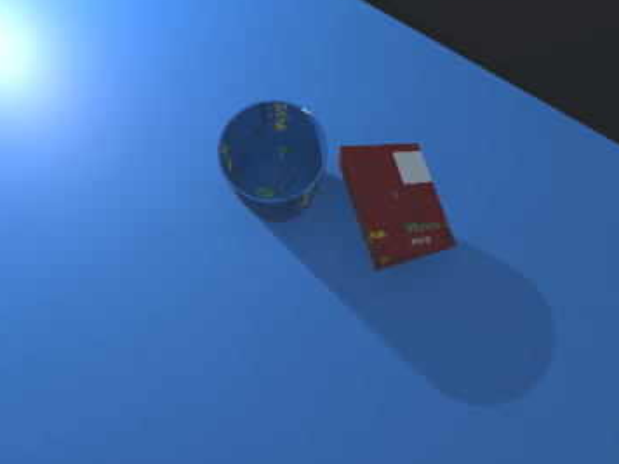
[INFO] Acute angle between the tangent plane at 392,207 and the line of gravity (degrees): 59 degrees
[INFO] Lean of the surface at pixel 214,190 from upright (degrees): 90 degrees
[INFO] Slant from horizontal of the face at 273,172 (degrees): 0 degrees
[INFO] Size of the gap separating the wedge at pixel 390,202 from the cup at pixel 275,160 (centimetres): 2.0 cm
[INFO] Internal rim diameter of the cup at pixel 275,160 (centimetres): 9.4 cm
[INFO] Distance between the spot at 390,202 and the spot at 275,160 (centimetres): 12.6 cm
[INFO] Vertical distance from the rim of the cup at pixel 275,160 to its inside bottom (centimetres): 8.9 cm
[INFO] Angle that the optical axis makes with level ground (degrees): 73 degrees
